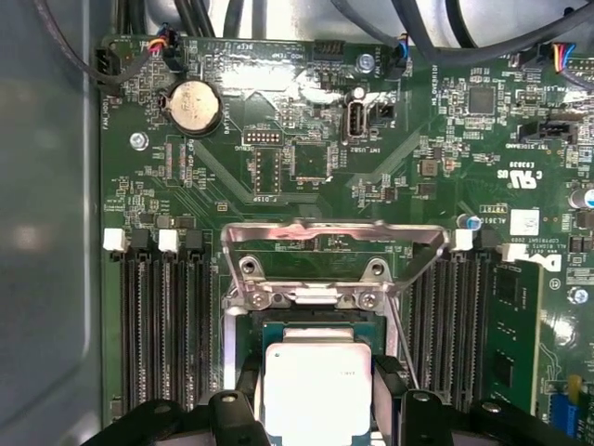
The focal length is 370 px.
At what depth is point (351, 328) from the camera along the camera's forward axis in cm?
15.3

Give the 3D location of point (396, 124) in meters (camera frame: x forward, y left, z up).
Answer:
(0.159, -0.044, 0.045)

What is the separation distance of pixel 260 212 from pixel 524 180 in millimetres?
118

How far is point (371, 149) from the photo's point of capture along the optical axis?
0.159m

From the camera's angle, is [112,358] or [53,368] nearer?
[53,368]

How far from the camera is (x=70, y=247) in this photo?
139 mm

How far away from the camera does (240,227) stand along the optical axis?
0.516 feet

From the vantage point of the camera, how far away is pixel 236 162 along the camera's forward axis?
15.7 centimetres

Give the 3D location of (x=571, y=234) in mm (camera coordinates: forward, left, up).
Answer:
(165, -125, -3)

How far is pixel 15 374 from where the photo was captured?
11.0 cm

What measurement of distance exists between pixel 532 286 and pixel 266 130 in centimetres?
12.0

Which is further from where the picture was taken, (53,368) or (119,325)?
(119,325)

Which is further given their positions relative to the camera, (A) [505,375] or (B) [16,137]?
(A) [505,375]

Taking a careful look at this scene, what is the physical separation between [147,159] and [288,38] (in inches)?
3.31

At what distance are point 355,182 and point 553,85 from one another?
0.099 meters

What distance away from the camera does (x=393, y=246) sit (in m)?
0.162

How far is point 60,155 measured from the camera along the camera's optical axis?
13.2cm

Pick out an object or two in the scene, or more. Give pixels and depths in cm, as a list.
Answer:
- teal socket (274,333): 14.9 cm
- green motherboard (279,167): 15.8 cm
